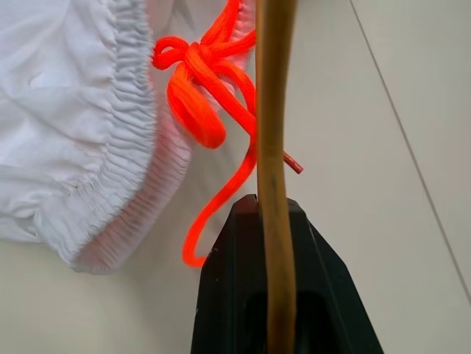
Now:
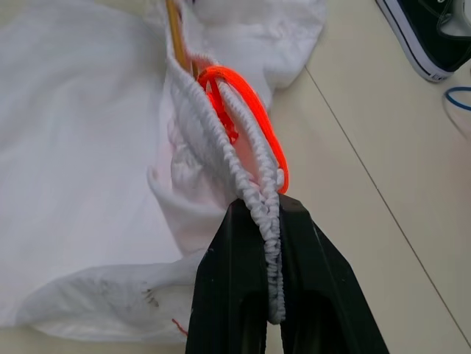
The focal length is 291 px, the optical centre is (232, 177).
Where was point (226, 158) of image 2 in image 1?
moved
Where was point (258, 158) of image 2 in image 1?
moved
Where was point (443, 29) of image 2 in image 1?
out of view
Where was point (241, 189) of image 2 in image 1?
moved
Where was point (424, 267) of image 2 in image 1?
[440, 237]
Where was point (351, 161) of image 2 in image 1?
[375, 100]
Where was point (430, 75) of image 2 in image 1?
out of view
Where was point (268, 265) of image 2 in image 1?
on the gripper
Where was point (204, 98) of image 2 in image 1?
moved
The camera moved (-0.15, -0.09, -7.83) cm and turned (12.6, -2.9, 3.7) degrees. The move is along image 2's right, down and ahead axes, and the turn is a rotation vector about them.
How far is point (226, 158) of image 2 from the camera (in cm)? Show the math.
Match in image 1: it moved, so can't triangulate
Depth by eye ≈ 8.5 cm
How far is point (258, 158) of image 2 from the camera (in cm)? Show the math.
Match in image 1: it moved, so can't triangulate
Depth by eye ≈ 8.1 cm
